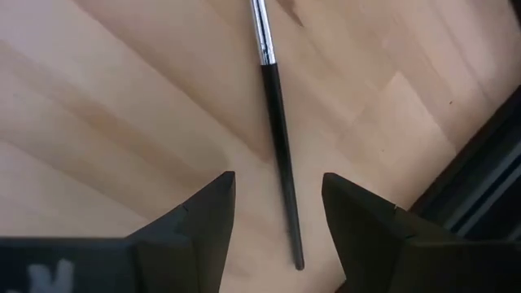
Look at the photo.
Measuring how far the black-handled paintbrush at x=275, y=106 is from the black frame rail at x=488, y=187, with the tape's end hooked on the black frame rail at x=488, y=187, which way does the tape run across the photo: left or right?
left

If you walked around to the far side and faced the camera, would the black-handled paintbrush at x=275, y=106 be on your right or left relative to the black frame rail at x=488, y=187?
right

